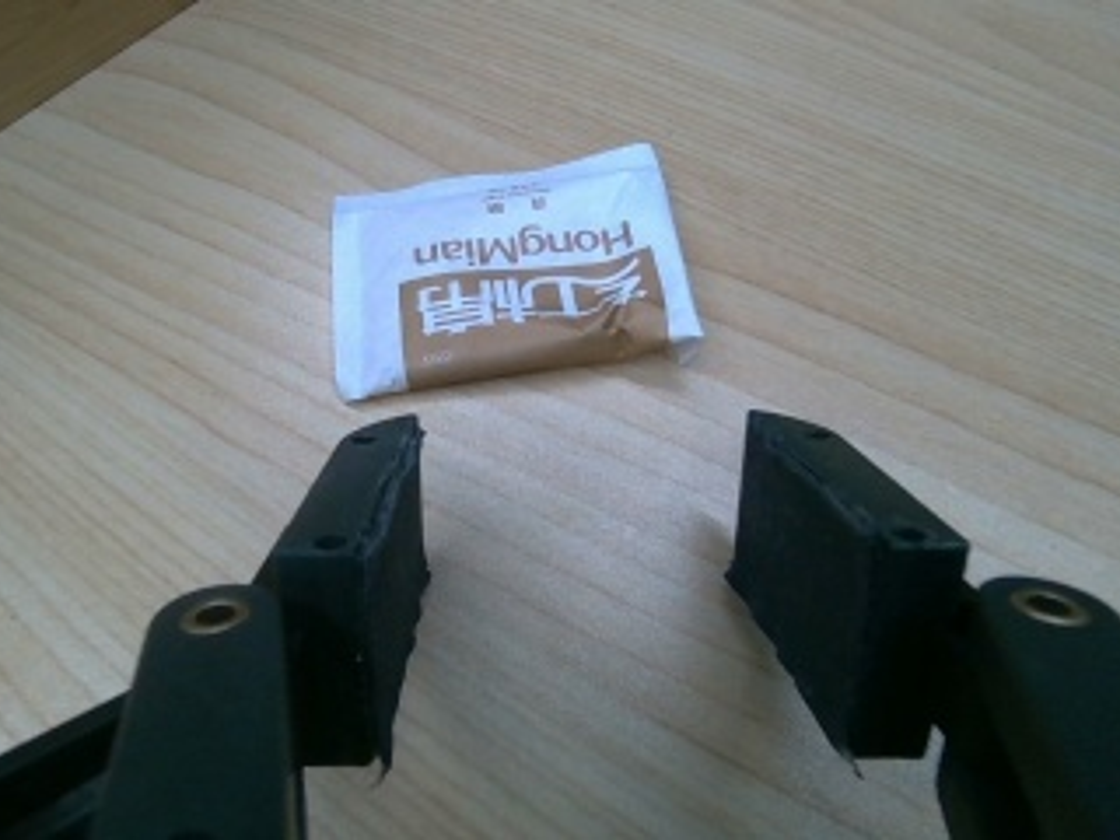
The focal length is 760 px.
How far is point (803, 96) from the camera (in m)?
0.165
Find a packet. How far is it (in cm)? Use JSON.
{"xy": [509, 274], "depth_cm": 12.9}
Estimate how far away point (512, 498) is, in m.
0.115
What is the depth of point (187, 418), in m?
0.123
